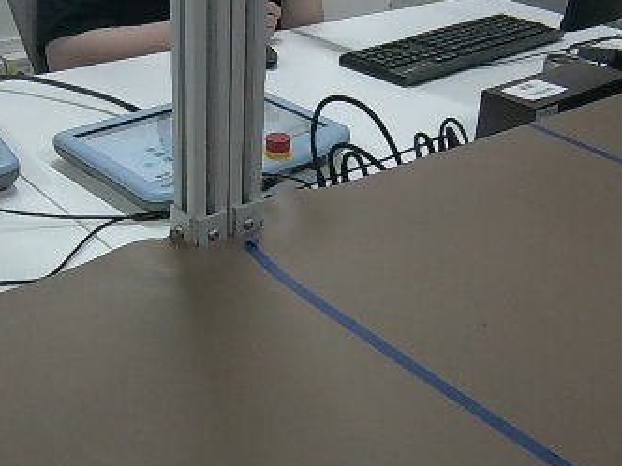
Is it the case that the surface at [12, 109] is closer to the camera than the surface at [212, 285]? No
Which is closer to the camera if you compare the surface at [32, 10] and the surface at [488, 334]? The surface at [488, 334]
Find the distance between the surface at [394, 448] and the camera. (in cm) 46.8 cm
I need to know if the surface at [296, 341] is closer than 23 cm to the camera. No
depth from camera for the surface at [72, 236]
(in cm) 84.4 cm
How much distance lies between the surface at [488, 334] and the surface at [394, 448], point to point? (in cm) 13.4 cm
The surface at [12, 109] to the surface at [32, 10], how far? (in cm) 42.2 cm
